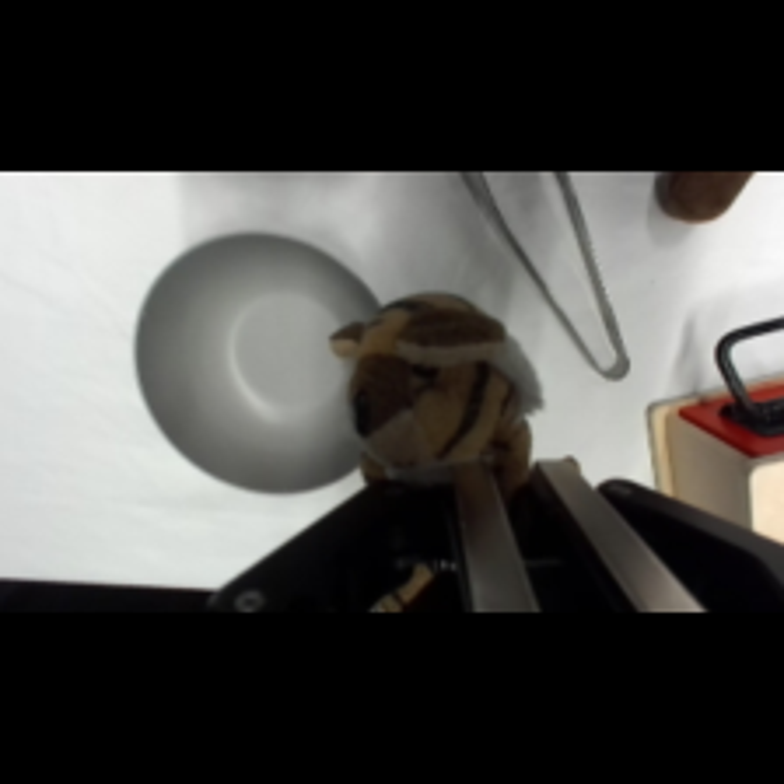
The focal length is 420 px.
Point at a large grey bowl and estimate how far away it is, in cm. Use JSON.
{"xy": [239, 369], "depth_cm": 33.8}
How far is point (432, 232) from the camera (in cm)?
30.8
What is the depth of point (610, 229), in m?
0.303
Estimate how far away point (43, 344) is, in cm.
34.2
